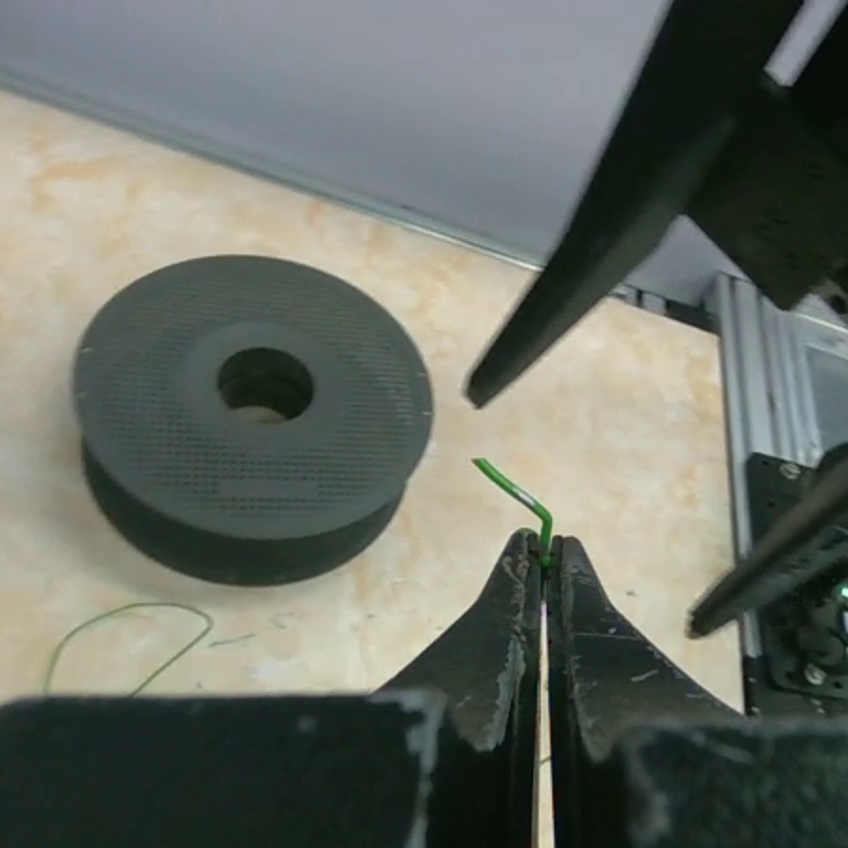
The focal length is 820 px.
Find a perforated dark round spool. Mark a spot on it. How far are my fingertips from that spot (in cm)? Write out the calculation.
Where the fingertips would meet: at (546, 558), depth ≈ 14.9 cm
Perforated dark round spool: at (270, 343), depth ≈ 48.9 cm
Forward = object depth − fingertip depth = 48.9 − 14.9 = 34.0 cm
Right of the fingertips ≈ -16.6 cm
Down from the fingertips ≈ -8.5 cm
Distance = √(forward² + right² + down²) = √(34.0² + (-16.6)² + (-8.5)²) = 38.8 cm
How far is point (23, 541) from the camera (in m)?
0.44
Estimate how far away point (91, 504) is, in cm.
46.6
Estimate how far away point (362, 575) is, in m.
0.50
